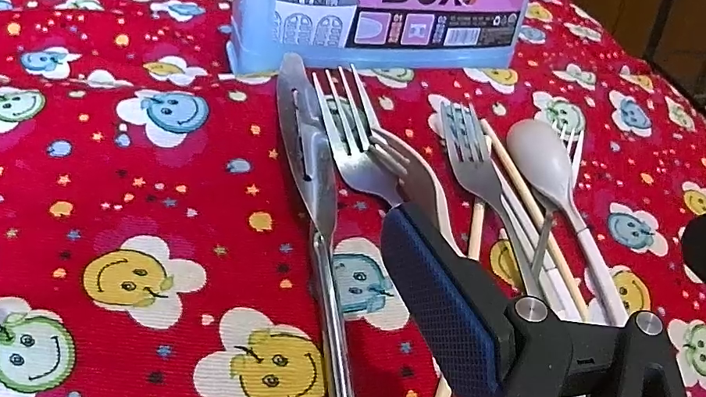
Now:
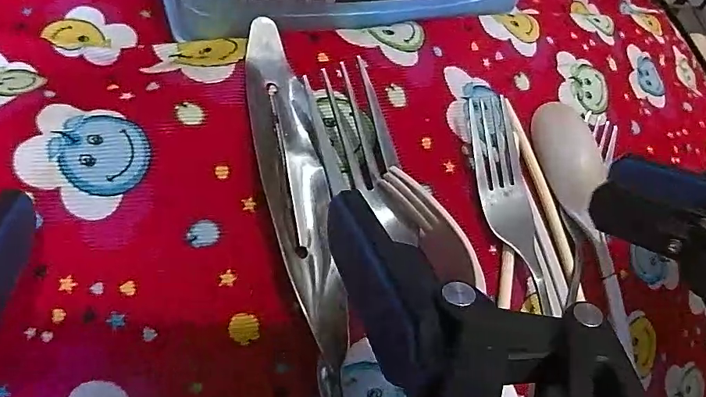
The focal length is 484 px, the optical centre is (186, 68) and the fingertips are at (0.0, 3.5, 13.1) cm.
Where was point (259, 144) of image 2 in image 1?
[283, 121]
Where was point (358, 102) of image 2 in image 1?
[355, 103]
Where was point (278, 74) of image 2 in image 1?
[299, 83]
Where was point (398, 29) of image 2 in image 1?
[394, 70]
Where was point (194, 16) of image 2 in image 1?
[248, 55]
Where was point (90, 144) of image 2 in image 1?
[169, 104]
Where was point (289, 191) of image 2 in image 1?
[301, 147]
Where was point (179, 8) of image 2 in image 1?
[238, 57]
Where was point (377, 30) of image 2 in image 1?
[378, 69]
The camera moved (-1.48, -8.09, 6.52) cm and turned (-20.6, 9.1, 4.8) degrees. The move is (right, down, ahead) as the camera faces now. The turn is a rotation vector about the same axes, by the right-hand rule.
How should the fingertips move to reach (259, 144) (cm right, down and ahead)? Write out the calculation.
Same point in image 1: (283, 121)
Lens distortion: small
Without the rotation = (283, 121) rotated by (20.6, -9.1, -4.8) degrees = (202, -61)
Shift in y = -61 - 144 = -205 px
Pixels from centre = -61 - 68 = -129 px
Depth = (focal length * move down - pixels from centre * move ahead) / shift = (484 * (-8.09) - (-129) * 6.52) / (-205) = (-3915.56 - (-841.08)) / (-205) = -3074.48 / (-205) = 15.0 cm
Right of the camera = (x - centre x) * depth / focal length = (259 - 186) * 15.0 / 484 = 2.3 cm
Down from the camera = (y - centre y) * depth / focal length = (144 - 68) * 15.0 / 484 = 2.4 cm
From the fingertips = (right, down, depth) - fingertips = (2.3, 2.4, 15.0) - (0.0, 3.5, 13.1) = (2.3, -1.1, 1.9) cm
Would the fingertips close on that exact spot? no
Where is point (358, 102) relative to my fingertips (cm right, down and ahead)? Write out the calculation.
Same point in image 1: (355, 103)
Lens distortion: small
Without the rotation = (355, 103) rotated by (20.6, -9.1, -4.8) degrees = (272, -84)
Shift in y = -84 - 102 = -186 px
Pixels from centre = -84 - 68 = -152 px
Depth = (focal length * move down - pixels from centre * move ahead) / shift = (484 * (-8.09) - (-152) * 6.52) / (-186) = (-3915.56 - (-991.04)) / (-186) = -2924.52 / (-186) = 15.7 cm
Right of the camera: about 5.9 cm
Down from the camera: about 1.2 cm
From the fingertips = (right, down, depth) - fingertips = (5.9, 1.2, 15.7) - (0.0, 3.5, 13.1) = (5.9, -2.3, 2.6) cm
Would the fingertips close on that exact spot? no
